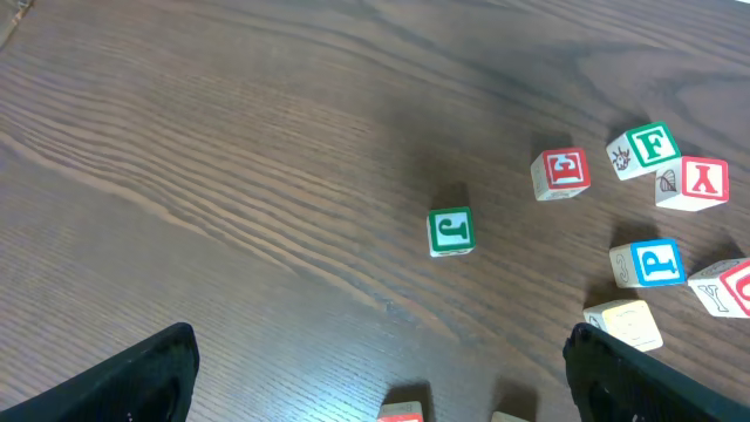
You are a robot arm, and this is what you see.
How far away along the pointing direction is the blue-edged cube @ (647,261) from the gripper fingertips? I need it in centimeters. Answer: 14.2
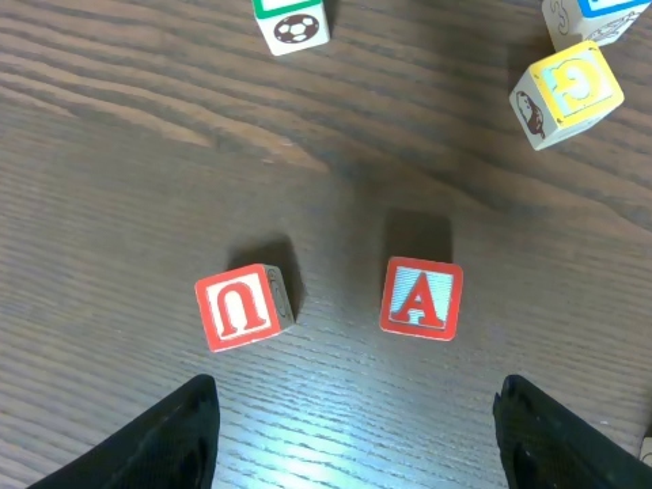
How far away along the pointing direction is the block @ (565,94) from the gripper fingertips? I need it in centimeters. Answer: 11.7
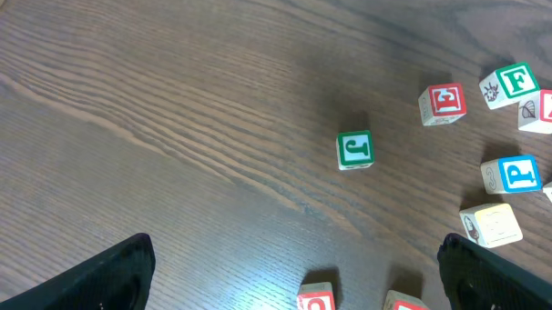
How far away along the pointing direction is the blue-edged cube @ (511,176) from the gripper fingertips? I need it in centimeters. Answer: 14.1
